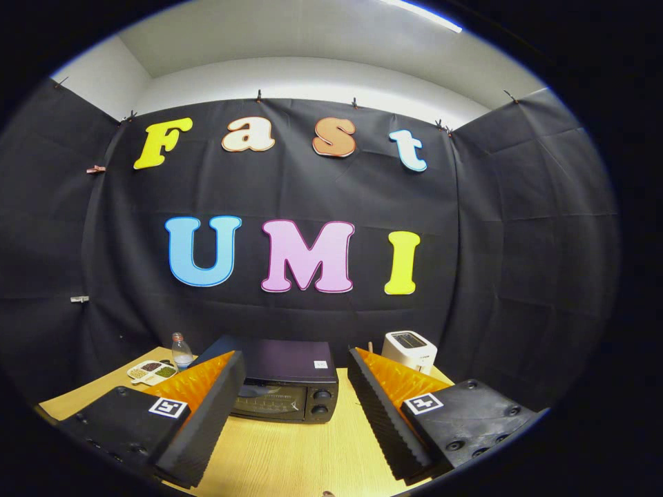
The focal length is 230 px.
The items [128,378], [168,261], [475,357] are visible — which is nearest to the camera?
[128,378]

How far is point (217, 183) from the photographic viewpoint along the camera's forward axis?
814 mm

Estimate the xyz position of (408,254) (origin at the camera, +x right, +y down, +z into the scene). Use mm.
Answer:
(340, 26, 956)

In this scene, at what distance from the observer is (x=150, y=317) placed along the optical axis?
0.685 metres

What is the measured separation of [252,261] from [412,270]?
674 millimetres

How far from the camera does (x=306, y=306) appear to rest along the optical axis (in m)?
0.838

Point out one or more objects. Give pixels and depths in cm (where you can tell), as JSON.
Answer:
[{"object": "wooden table", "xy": [291, 455]}, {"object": "small pale sticker", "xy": [321, 364], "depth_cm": 45.1}, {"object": "clear bottle", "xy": [181, 352]}, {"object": "small divided tray", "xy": [152, 371], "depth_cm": 46.1}, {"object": "toaster oven", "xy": [284, 386], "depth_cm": 35.9}, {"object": "white toaster", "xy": [409, 349], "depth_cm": 59.3}]

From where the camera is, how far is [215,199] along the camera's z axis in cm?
80.6

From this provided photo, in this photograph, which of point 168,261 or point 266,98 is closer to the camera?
point 168,261

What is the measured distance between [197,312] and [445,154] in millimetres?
1550

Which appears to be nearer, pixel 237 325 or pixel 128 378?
pixel 128 378

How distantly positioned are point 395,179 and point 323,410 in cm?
103.2

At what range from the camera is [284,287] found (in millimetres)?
829

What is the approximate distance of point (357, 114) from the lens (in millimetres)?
1002

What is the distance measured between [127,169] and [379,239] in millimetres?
1286

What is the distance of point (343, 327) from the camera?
0.859 metres

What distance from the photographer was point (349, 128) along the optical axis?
0.982m

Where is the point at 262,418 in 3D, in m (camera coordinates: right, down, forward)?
(-0.140, 0.459, 0.365)
